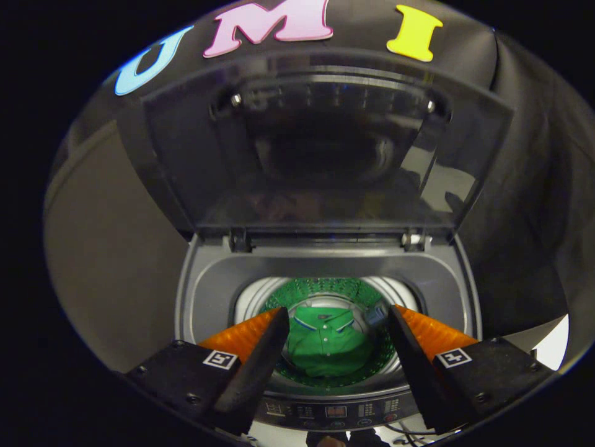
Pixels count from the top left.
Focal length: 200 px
1. How far into the scene is the spot at pixel <284, 154>, counting from the camera (cm)?
Approximately 18.0 cm.
2. How far into the scene is the spot at pixel <260, 179>, counting from the camera (cm)?
Approximately 20.5 cm.
3. How far into the scene is the spot at pixel <310, 126>, counting from the camera (cm)?
Approximately 15.6 cm.
4. How far into the scene is the spot at pixel <462, 187>, counting from the camera (cm)?
Approximately 18.4 cm.
5. How far into the scene is the spot at pixel <503, 251>, counting from the camera (cm)?
Approximately 37.7 cm.
